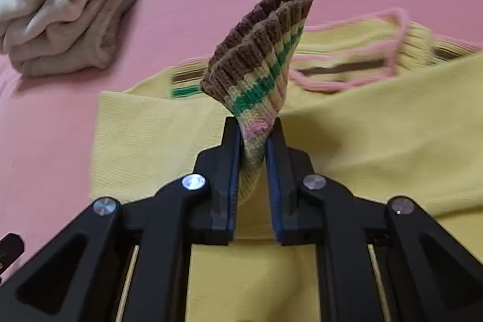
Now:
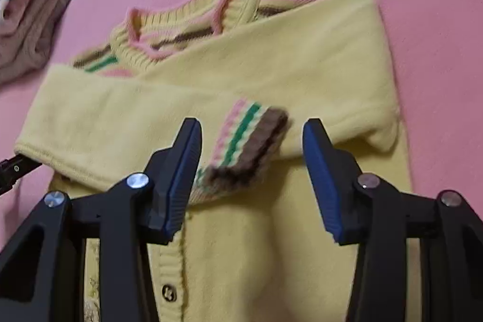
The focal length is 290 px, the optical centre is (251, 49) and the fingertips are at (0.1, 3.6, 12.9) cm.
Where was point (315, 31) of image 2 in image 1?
out of view
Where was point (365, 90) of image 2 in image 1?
out of view
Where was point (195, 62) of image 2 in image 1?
[373, 102]
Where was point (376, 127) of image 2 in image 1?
out of view
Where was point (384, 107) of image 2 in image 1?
out of view
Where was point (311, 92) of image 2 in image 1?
out of view
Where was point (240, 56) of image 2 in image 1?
[422, 100]
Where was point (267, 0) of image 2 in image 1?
[441, 42]
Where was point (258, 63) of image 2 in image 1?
[441, 110]
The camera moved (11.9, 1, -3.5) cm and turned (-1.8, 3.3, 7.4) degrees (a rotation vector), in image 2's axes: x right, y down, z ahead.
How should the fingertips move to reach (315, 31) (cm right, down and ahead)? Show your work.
In image 1: out of view, so can't triangulate
Estimated depth ≈ 20.2 cm
Right of the camera = (x - centre x) · depth / focal length = (315 - 251) · 20.2 / 290 = 4.5 cm
Down from the camera = (y - centre y) · depth / focal length = (31 - 49) · 20.2 / 290 = -1.3 cm
Offset = (right, down, depth) - fingertips = (4.5, -1.3, 20.2) - (0.1, 3.6, 12.9) = (4.4, -4.9, 7.3) cm
Between the fingers? no
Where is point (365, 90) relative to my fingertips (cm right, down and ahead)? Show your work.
In image 1: out of view, so can't triangulate
Estimated depth ≈ 16.0 cm
Right of the camera ≈ 6.7 cm
Down from the camera ≈ 2.4 cm
Offset = (right, down, depth) - fingertips = (6.7, 2.4, 16.0) - (0.1, 3.6, 12.9) = (6.6, -1.2, 3.1) cm
Between the fingers? no
